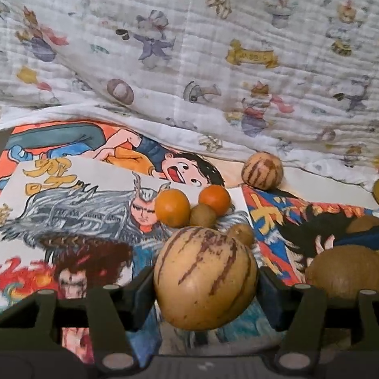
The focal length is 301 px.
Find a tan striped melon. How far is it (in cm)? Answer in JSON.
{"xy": [206, 278], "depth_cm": 12.8}
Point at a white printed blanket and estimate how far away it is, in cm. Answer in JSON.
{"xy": [204, 21], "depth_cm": 30.9}
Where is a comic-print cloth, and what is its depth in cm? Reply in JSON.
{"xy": [74, 215], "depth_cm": 24.8}
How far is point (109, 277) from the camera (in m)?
0.207
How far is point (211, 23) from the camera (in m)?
0.312
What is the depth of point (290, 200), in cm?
37.9
